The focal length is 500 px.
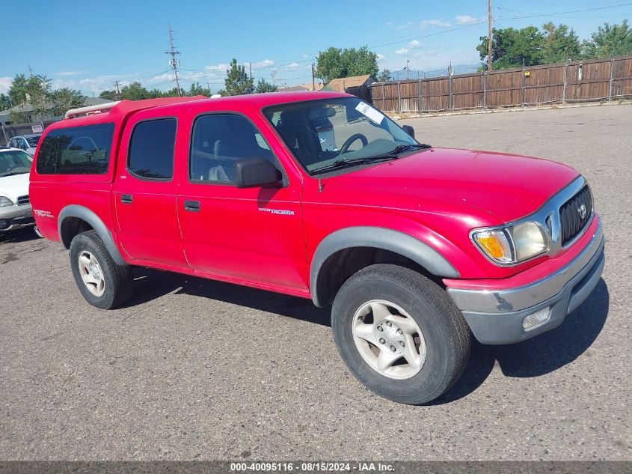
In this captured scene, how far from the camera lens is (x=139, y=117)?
4.46m

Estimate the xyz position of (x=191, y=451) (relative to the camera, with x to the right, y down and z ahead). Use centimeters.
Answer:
(-71, 123, 288)

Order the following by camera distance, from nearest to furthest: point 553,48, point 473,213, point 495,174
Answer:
point 473,213, point 495,174, point 553,48

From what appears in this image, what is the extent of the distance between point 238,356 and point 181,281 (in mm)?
2179

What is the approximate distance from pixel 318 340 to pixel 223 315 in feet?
3.65

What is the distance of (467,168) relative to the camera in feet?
10.8

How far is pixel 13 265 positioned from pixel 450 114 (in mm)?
29417

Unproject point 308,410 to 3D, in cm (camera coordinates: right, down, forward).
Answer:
(-5, 108, 314)

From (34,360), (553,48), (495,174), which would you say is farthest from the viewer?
(553,48)

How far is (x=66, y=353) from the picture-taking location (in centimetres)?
430

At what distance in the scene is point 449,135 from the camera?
18047 millimetres

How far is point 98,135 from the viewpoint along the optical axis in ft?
15.7

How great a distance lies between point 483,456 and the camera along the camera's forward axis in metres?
2.58

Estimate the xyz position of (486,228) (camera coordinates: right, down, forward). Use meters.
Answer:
(0.89, -0.05, 2.61)

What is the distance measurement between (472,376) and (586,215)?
4.31 feet

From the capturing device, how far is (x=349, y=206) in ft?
10.0

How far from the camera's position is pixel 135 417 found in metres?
3.26

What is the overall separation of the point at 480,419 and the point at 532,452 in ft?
1.16

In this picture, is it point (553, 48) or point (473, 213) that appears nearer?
point (473, 213)

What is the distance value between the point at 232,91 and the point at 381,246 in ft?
228

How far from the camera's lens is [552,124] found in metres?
18.8

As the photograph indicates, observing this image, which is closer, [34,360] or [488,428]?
[488,428]

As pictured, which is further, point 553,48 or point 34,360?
point 553,48
